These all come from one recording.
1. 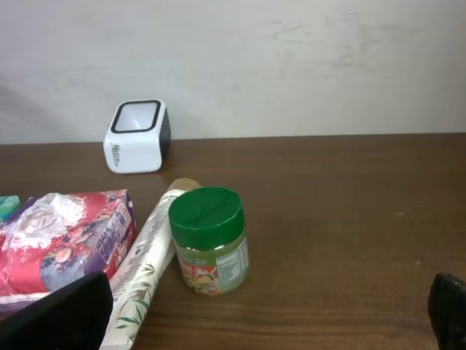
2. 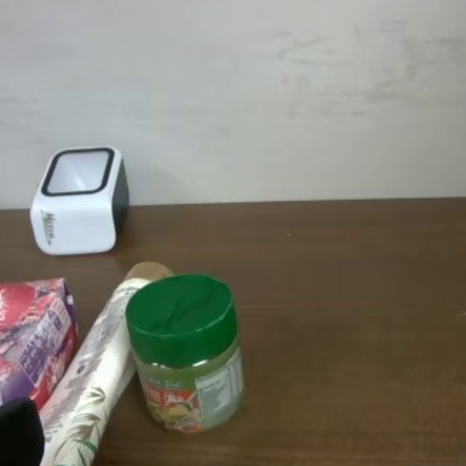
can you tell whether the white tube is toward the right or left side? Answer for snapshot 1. Left
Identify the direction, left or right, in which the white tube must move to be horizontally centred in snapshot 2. Right
